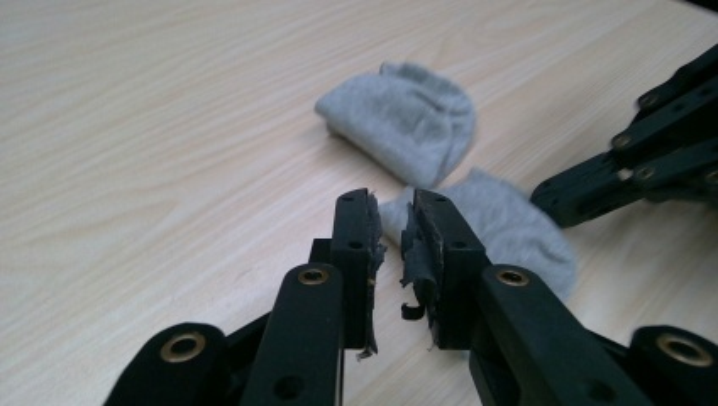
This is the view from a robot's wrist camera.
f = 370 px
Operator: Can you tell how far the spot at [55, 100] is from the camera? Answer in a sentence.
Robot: The camera is separated from the spot at [55, 100] by 24.0 centimetres.
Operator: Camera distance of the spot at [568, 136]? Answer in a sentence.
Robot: Judging by eye, the spot at [568, 136] is 24.0 centimetres from the camera.
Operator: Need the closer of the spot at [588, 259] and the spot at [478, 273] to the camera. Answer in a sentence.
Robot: In the depth comparison of the spot at [588, 259] and the spot at [478, 273], the closer one is the spot at [478, 273].
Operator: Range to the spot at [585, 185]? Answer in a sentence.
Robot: Seen from the camera, the spot at [585, 185] lies at a depth of 17.1 centimetres.
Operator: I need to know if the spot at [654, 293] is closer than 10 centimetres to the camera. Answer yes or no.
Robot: no
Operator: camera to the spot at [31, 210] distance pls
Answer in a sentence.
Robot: The spot at [31, 210] appears at a camera distance of 18.8 centimetres.
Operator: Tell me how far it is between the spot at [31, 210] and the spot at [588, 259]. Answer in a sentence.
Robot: distance from the spot at [31, 210] to the spot at [588, 259] is roughly 28.5 centimetres
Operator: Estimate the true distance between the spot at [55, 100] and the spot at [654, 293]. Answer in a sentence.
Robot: The distance of the spot at [55, 100] from the spot at [654, 293] is about 36.5 centimetres.
